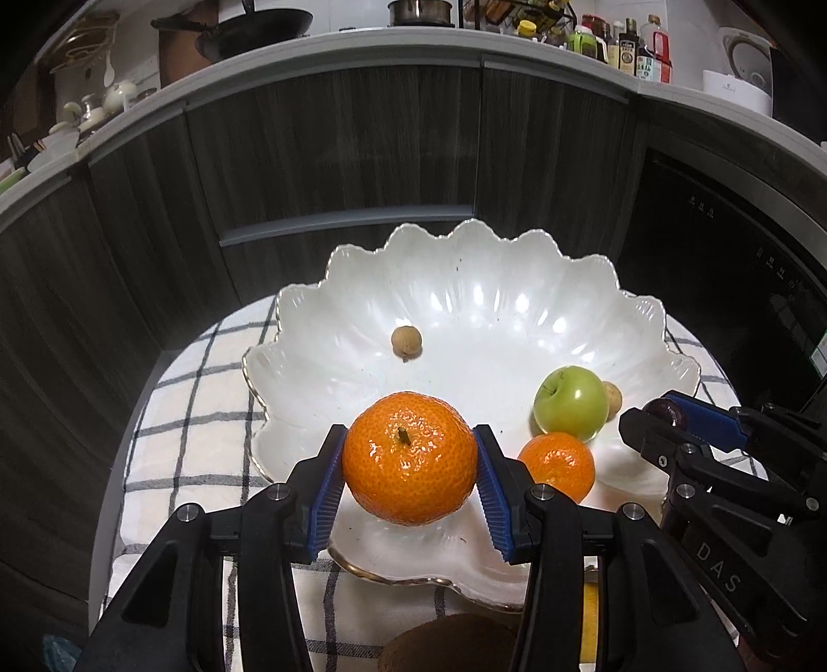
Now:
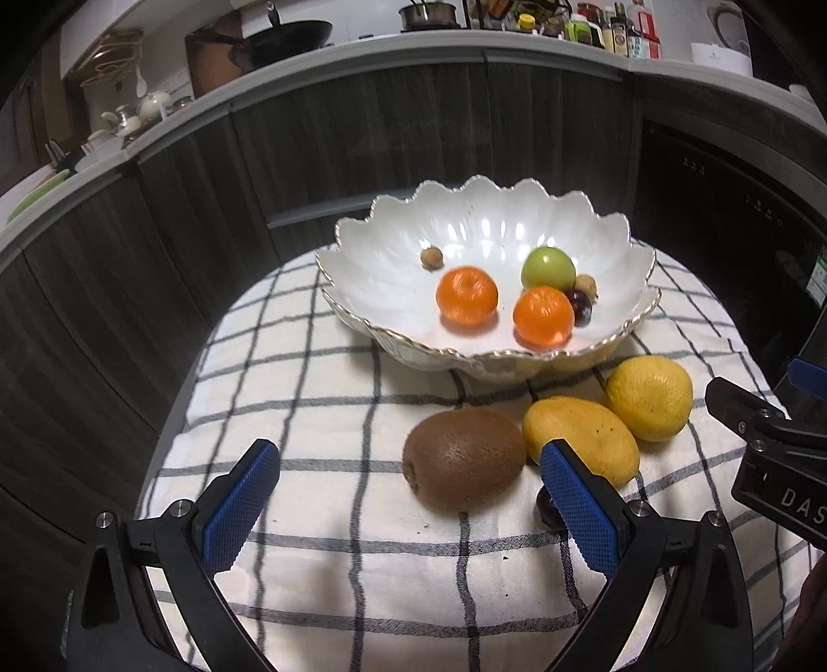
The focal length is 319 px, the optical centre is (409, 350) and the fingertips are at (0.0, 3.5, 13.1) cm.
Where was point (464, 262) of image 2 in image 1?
[445, 349]
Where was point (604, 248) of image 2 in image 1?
[630, 341]
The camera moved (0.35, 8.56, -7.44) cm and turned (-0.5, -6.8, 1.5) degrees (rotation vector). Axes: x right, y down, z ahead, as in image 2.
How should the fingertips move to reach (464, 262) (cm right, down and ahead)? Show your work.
Same point in image 1: (445, 349)
Lens distortion: small
With the camera's turn undone = (445, 349) rotated by (0.5, 6.8, -1.5) degrees = (484, 345)
Shift in y = 345 - 262 = 83 px
Pixels from centre = 345 - 350 = -5 px
Depth = (focal length · move down - pixels from centre · move ahead) / shift = (319 · 8.56 - (-5) · (-7.44)) / 83 = (2730.64 - 37.2) / 83 = 2693.44 / 83 = 32.5 cm
Right of the camera ≈ 5.8 cm
Down from the camera ≈ -9.3 cm
Offset = (right, down, depth) - fingertips = (5.8, -9.3, 32.5) - (0.0, 3.5, 13.1) = (5.8, -12.8, 19.4) cm
Is that point where the fingertips would close? no
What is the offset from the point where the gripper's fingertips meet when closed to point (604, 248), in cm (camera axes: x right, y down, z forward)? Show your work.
Same point in image 1: (630, 341)
Lens distortion: significant, but it mostly cancels in the depth
With the camera's turn undone = (630, 341) rotated by (0.5, 6.8, -1.5) degrees = (691, 330)
Shift in x = 691 - 604 = 87 px
Pixels from centre = 691 - 409 = 282 px
Depth = (focal length · move right - pixels from centre · move ahead) / shift = (319 · 0.35 - 282 · (-7.44)) / 87 = (111.65 - (-2098.08)) / 87 = 2209.73 / 87 = 25.4 cm
Right of the camera ≈ 18.8 cm
Down from the camera ≈ -9.9 cm
Offset = (right, down, depth) - fingertips = (18.8, -9.9, 25.4) - (0.0, 3.5, 13.1) = (18.8, -13.4, 12.3) cm
Is that point where the fingertips would close? no
